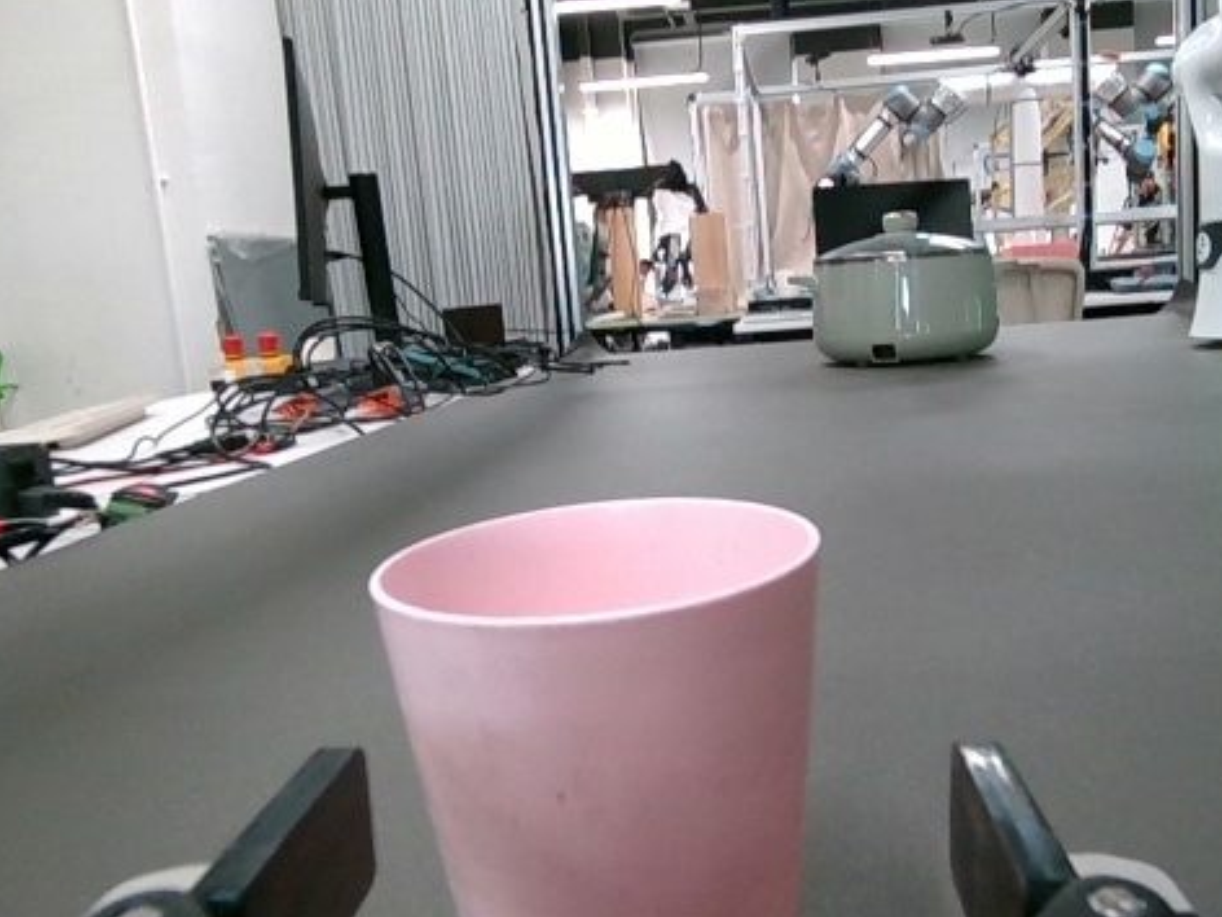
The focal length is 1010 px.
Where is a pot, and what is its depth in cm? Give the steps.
Position in the image: (904, 294)
Endpoints: (813, 296), (996, 278)
Size in the image = sqrt((996 - 813)^2 + (296 - 278)^2) = 184 px
True size: about 23.6 cm
Distance from the camera = focal length * true size / size in the image = 1010 * 23.6 / 184 = 129.5 cm
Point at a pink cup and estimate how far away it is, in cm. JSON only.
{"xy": [604, 659], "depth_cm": 13.8}
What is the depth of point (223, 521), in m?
0.637
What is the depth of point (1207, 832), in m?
0.212
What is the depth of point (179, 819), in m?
0.254
